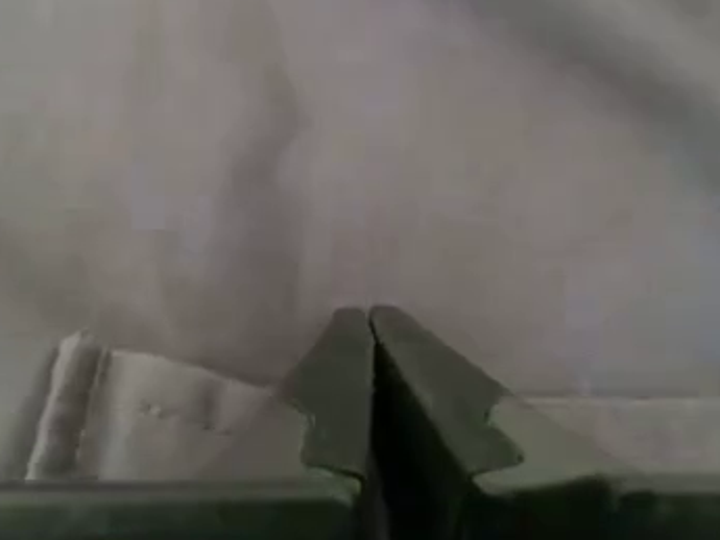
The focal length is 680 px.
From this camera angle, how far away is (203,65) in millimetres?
110

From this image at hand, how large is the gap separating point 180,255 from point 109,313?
1.4 cm

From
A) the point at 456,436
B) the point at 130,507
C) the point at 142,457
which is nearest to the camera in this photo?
the point at 130,507

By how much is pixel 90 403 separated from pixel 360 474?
0.184 feet

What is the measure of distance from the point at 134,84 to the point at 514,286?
7.1 cm

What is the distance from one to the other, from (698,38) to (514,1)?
3.3cm

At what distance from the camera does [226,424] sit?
10.1 cm

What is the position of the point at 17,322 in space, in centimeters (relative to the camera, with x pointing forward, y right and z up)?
(10.1, -5.4, -0.8)

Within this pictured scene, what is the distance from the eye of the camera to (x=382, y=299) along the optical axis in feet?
0.358

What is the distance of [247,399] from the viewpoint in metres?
0.102

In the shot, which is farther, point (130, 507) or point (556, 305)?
point (556, 305)

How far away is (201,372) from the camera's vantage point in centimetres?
10.3

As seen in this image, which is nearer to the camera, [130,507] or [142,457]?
[130,507]

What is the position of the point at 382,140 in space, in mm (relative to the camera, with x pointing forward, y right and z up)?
(112, 3, 21)

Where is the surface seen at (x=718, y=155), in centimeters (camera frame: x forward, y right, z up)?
(12.1, 6.1, 2.0)

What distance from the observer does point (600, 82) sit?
119 millimetres

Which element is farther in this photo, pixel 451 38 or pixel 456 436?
pixel 451 38

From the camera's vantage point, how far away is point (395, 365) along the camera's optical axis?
8.5 centimetres

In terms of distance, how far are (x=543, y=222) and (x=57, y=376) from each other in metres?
0.082

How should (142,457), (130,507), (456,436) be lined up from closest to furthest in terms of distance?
(130,507) → (456,436) → (142,457)

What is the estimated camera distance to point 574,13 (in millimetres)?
120

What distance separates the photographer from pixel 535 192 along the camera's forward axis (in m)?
0.116

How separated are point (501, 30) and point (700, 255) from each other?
51mm
